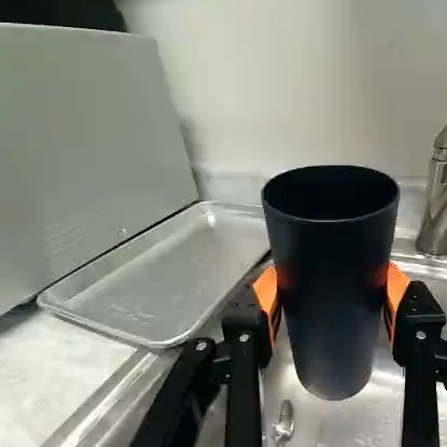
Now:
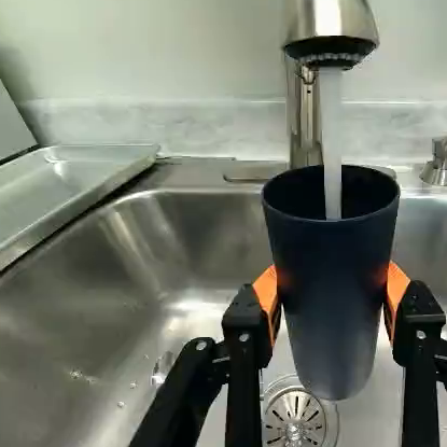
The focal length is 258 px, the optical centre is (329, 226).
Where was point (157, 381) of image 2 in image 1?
[279, 429]
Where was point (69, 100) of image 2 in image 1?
[229, 167]
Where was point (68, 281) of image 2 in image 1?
hidden
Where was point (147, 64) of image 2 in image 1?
[297, 146]
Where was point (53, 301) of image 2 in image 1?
hidden
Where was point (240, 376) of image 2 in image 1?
on the gripper
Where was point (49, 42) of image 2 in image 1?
[224, 123]
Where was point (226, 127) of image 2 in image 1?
hidden
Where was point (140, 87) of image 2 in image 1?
[287, 163]
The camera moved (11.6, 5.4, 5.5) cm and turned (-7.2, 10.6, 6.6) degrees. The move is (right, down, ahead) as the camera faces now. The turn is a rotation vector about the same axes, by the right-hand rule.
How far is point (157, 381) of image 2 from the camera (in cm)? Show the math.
In image 1: (279, 429)
Lens distortion: small
With the camera's turn undone = (279, 429) rotated by (7.2, -10.6, -6.6) degrees = (255, 395)
Parallax in x = 255 − 157 = 98 px
Pixels from centre = 255 − 329 = -74 px
Depth = (focal length × move right − pixels from centre × move ahead) / parallax = (258 × 11.6 − (-74) × 5.5) / 98 = (2992.8 − (-407)) / 98 = 3399.8 / 98 = 34.7 cm
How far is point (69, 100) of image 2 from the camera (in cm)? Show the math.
In image 1: (229, 167)
Lens distortion: too large to triangulate
Estimated depth ≈ 42.4 cm
